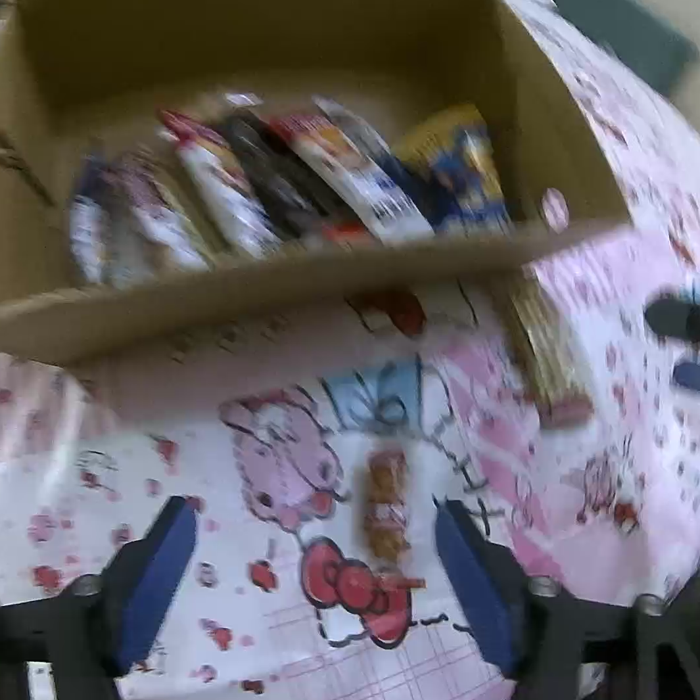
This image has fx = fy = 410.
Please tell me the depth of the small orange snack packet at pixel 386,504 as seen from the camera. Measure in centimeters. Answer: 17.4
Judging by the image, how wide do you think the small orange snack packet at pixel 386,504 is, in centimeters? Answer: 2.0
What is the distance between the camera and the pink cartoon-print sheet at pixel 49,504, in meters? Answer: 0.150
